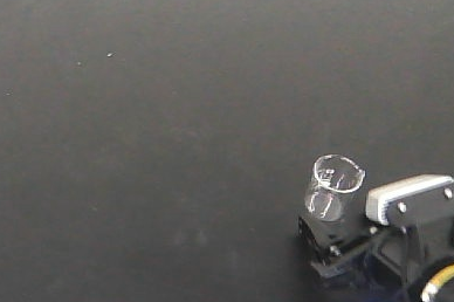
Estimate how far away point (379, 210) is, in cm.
46.7
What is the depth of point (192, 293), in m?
0.56
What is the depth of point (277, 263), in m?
0.59
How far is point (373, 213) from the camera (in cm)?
47.1
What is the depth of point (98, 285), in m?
0.57
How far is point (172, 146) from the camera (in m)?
0.69
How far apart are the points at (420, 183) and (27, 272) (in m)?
0.37
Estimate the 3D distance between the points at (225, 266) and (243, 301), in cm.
4.1
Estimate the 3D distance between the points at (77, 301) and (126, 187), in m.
0.14
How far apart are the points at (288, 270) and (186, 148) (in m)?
0.19
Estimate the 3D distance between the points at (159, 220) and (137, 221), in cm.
2.4
